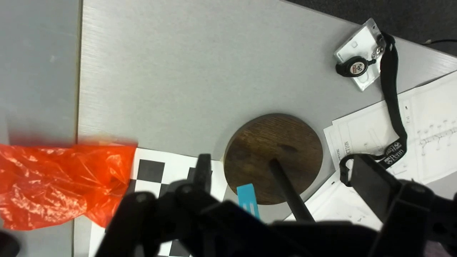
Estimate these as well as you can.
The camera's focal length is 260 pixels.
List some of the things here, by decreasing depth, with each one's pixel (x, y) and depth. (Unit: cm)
1. white paper sheet: [333, 201], 49.2 cm
2. black lanyard: [395, 151], 45.0 cm
3. white paper sheet: [428, 113], 44.0 cm
4. white paper sheet: [176, 167], 43.3 cm
5. round wooden stand: [286, 138], 41.5 cm
6. orange plastic bag: [40, 187], 39.3 cm
7. black badge reel: [358, 58], 36.4 cm

